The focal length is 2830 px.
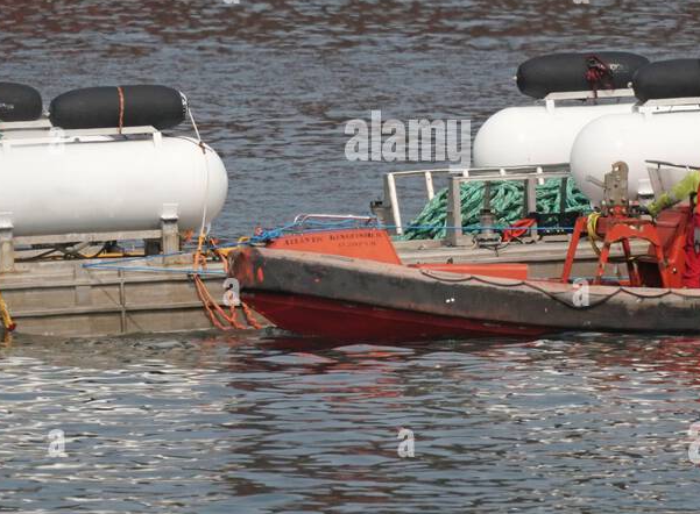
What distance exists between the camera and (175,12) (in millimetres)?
47367

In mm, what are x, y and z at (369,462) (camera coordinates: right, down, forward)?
(147, 1519, 20945)

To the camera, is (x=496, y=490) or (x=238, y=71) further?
(x=238, y=71)

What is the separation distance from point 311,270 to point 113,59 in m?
18.4

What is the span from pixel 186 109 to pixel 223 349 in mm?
2705

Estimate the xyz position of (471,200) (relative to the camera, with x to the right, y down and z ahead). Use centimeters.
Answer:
(117, -55, 2734)

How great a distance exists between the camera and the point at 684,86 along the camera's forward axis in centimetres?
2629

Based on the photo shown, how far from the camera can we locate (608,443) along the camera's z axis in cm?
2147

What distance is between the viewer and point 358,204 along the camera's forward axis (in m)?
30.6

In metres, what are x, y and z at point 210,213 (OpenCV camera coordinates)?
(-1.27, -0.40, 25.76)

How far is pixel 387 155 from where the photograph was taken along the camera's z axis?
111 ft

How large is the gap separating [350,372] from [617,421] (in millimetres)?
2698

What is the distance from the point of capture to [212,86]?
39318mm

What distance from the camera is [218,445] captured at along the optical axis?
21.5m

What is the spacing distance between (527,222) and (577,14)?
20222 millimetres

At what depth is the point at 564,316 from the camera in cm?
2448

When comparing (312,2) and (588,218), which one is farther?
(312,2)

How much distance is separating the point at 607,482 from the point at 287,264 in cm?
472

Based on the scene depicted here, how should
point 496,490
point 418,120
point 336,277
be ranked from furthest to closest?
point 418,120, point 336,277, point 496,490

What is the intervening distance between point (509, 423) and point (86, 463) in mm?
3353

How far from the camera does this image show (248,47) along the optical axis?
1707 inches

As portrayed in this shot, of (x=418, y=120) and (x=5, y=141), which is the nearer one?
(x=5, y=141)

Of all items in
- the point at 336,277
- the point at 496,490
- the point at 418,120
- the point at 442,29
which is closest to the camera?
the point at 496,490
